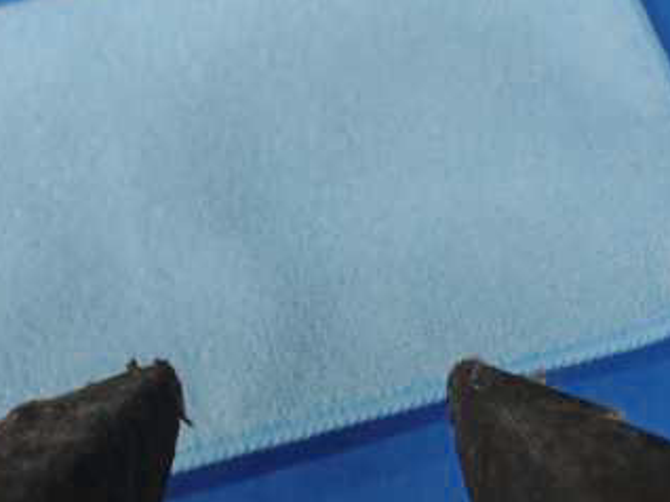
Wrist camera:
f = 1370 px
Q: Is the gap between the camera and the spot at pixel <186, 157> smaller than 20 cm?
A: Nope.
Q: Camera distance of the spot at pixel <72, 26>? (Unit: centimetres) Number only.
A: 37.4
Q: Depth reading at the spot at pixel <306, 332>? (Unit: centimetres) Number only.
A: 32.6
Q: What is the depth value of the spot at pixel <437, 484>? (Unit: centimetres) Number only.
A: 31.1
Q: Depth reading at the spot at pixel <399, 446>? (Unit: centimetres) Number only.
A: 31.6
